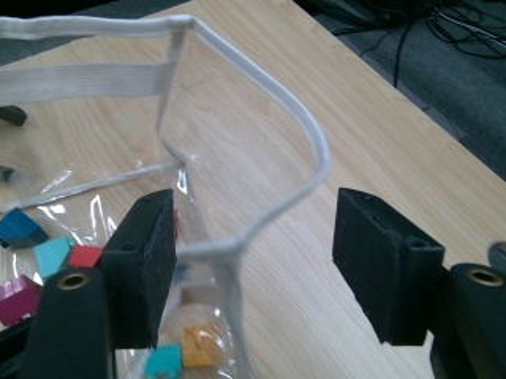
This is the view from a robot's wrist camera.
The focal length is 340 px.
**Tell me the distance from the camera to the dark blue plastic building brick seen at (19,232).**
12.3 in

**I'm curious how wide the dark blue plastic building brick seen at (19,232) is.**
1.4 in

